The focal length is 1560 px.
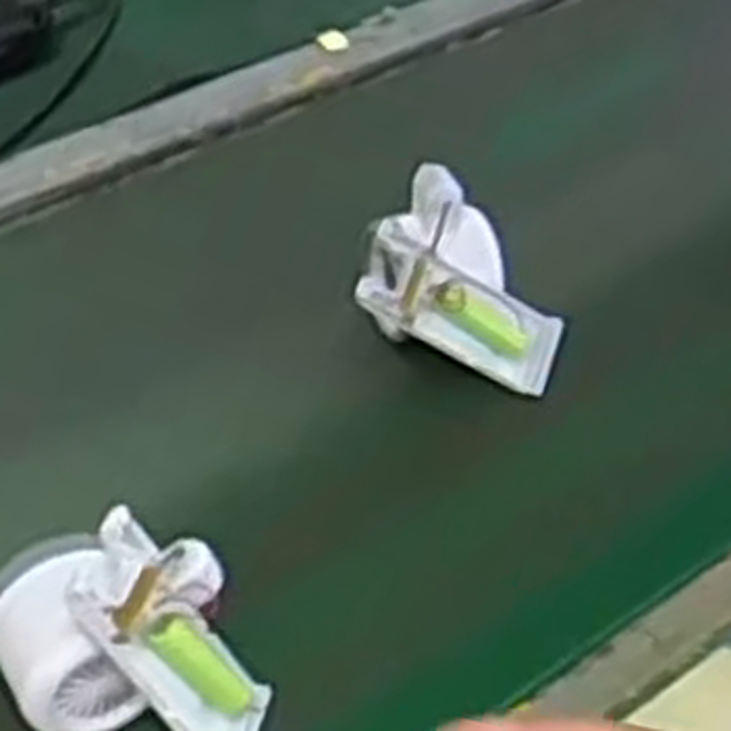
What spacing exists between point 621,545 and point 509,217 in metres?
0.19

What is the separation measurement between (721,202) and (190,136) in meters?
0.29

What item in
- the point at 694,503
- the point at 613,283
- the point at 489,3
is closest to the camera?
the point at 694,503

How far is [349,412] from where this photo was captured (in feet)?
2.43

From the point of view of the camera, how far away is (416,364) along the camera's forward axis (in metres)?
0.75

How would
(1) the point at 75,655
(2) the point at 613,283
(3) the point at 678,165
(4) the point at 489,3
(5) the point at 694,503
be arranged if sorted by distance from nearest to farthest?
1. (1) the point at 75,655
2. (5) the point at 694,503
3. (2) the point at 613,283
4. (3) the point at 678,165
5. (4) the point at 489,3

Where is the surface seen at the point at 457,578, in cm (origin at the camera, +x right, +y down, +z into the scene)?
(4.2, 9.6, 70.4)

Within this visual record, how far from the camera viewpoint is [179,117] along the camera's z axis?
34.82 inches

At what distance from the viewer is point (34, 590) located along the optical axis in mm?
582

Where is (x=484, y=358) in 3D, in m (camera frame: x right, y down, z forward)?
(0.055, -0.003, 0.722)

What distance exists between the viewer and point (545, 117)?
848 millimetres

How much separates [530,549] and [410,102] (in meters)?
0.30

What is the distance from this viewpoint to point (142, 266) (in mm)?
832

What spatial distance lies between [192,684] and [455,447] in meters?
0.20

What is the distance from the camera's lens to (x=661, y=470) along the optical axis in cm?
69.4

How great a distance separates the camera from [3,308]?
0.82 m

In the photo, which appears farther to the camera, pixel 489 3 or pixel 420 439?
pixel 489 3

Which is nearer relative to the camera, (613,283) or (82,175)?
(613,283)

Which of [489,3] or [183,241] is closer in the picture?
[183,241]

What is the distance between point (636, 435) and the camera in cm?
70.5

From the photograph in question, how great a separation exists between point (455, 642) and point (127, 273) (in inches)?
10.85

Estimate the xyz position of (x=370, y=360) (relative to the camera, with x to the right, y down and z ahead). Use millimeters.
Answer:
(3, -2, 751)

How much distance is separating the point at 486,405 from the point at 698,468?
0.350 feet
